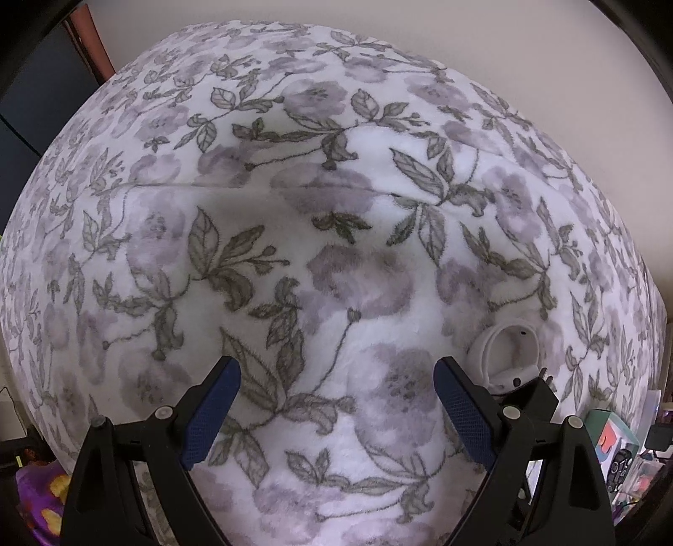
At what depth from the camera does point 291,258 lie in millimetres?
162

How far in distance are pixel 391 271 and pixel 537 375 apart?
12.4 cm

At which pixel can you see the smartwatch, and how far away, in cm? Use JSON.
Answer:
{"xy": [504, 357], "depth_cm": 15.4}

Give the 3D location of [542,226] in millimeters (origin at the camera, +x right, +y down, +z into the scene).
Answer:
(191, -58, 177)

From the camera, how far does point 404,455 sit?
0.14m

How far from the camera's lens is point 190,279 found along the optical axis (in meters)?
0.15

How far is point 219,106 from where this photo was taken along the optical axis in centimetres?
19.1

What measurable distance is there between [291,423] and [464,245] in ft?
0.55

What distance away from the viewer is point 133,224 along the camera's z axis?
160mm

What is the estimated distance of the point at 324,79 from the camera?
20.2 cm

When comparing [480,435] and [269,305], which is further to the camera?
[269,305]

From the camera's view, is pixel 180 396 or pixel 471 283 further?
pixel 471 283

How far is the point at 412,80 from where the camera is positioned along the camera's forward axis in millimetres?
209

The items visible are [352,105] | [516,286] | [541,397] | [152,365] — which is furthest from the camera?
[352,105]

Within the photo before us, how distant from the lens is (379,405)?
146mm

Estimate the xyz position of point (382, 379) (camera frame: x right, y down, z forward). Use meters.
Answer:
(0.029, 0.055, 0.149)

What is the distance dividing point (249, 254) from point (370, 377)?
0.11m

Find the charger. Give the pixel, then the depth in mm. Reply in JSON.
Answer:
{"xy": [532, 397], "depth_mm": 121}

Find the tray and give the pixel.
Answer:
(606, 432)

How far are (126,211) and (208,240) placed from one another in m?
0.10
